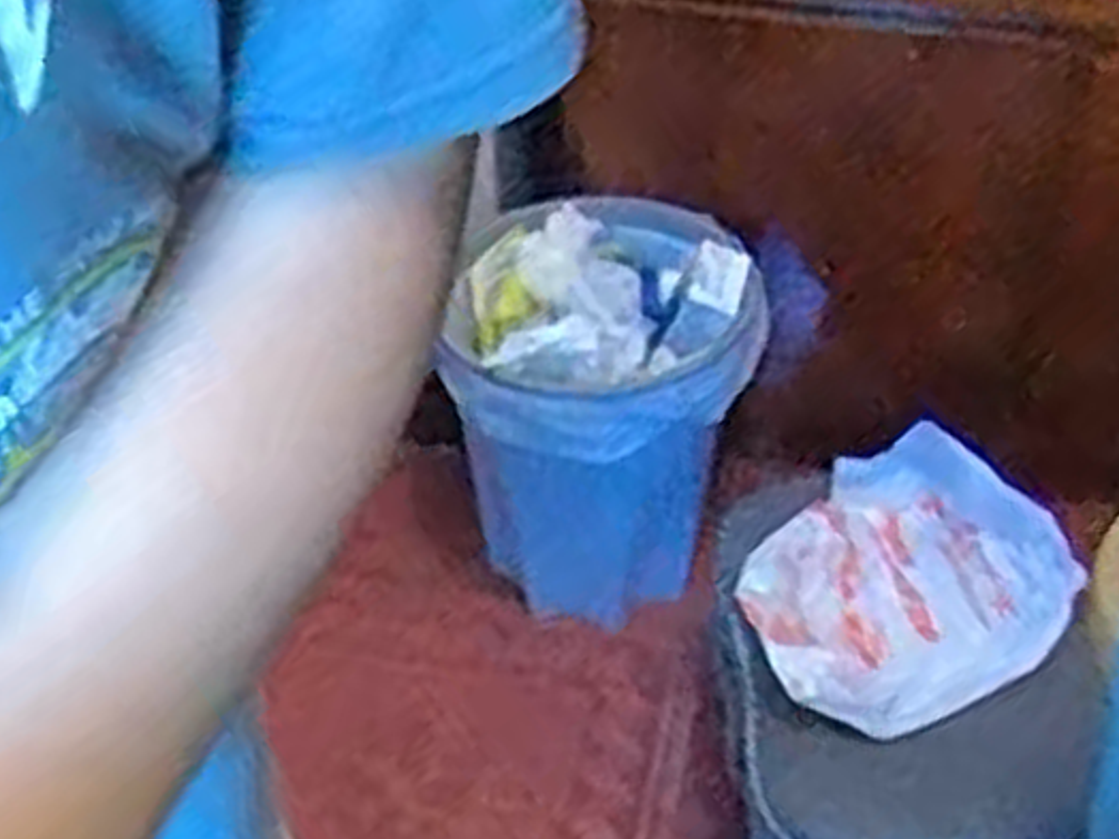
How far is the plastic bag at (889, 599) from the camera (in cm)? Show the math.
Endpoints: (1015, 486), (800, 708)
True size ≈ 21.3 cm
Size in the image = √((1015 - 800)² + (708 - 486)²) = 309 px
Focal length ≈ 1680 px
Depth = focal length · true size / size in the image = 1680 · 21.3 / 309 = 115.8 cm
